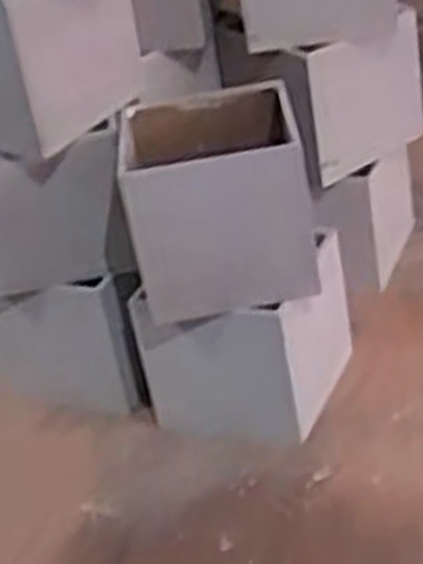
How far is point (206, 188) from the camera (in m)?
0.684
